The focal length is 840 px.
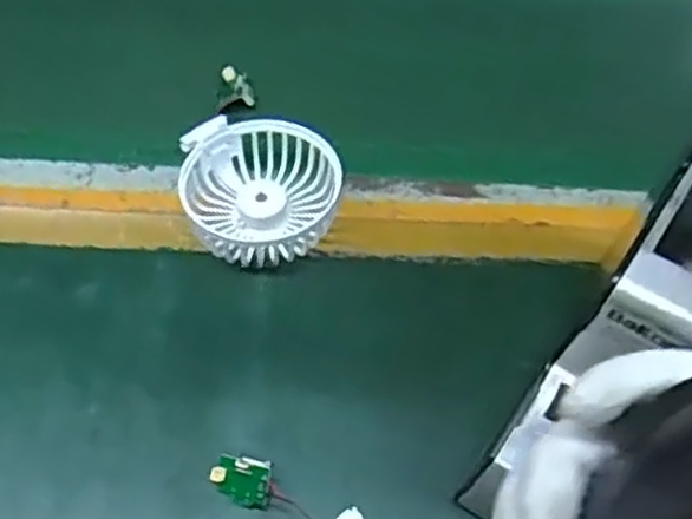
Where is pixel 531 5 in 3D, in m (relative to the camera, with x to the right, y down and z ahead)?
(0.115, -0.160, 0.599)

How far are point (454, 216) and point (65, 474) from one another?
0.265m

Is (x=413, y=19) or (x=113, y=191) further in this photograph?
(x=413, y=19)

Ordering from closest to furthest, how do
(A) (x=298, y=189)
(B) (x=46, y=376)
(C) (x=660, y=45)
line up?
(B) (x=46, y=376)
(A) (x=298, y=189)
(C) (x=660, y=45)

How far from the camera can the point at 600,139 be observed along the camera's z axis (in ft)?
1.923

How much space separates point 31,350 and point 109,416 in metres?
0.060

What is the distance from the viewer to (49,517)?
40.4 cm

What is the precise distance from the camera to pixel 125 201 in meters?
0.495

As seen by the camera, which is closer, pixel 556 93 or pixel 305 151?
pixel 305 151

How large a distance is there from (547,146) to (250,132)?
209mm

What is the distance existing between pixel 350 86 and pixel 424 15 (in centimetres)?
6.5

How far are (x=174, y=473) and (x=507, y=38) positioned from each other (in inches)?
14.33

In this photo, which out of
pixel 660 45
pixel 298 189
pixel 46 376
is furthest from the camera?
pixel 660 45

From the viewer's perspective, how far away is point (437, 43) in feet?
1.987

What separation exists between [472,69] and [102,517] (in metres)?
0.383

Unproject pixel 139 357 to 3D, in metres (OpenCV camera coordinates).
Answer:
(-0.115, 0.055, 0.452)

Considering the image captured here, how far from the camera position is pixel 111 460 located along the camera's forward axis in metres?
0.421

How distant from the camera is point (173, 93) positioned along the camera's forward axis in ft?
1.965

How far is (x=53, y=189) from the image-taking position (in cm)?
50.3

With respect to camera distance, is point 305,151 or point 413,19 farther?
point 413,19

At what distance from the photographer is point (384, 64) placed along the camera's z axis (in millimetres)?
609

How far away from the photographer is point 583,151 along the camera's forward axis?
23.22 inches

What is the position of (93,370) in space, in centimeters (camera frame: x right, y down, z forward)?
(-14.0, 6.2, 44.7)
